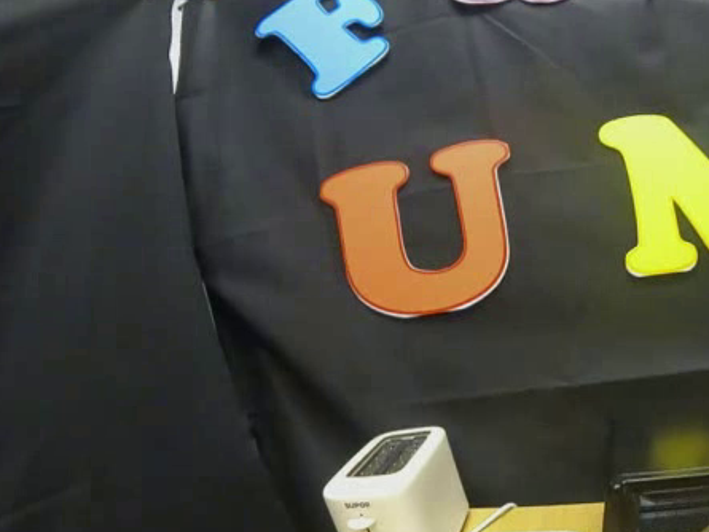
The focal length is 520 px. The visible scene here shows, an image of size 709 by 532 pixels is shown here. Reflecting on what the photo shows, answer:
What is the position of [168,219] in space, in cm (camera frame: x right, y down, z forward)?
(-30.9, -10.3, 80.6)

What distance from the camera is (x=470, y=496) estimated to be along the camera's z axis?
705mm

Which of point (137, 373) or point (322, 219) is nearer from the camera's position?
point (137, 373)

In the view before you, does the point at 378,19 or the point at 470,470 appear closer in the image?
the point at 470,470

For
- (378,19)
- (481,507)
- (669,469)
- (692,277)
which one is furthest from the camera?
(378,19)

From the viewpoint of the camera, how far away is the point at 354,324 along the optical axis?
2.599 ft

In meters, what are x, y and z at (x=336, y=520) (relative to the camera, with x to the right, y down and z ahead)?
(-0.034, 0.322, 0.516)

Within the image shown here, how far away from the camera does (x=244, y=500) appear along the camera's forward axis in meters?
0.755

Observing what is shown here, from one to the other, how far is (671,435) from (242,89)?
0.883 m

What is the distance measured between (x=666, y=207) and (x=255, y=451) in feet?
2.574

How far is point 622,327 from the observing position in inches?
25.43

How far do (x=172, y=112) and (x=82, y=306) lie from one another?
1.355ft

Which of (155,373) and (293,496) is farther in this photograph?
(293,496)

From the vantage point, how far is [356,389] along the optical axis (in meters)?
0.784

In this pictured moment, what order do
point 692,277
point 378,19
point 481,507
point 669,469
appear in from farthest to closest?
point 378,19 > point 481,507 > point 692,277 > point 669,469

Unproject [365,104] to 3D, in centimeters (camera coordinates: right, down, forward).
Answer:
(0.2, -30.8, 81.8)

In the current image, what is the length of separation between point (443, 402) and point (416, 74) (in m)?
0.609

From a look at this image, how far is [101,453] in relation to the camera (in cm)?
62.3

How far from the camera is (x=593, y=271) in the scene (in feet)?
2.210

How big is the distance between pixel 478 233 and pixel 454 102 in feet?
0.823

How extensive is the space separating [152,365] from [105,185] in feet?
1.066

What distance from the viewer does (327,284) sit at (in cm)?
80.4

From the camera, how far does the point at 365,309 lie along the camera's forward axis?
789 millimetres
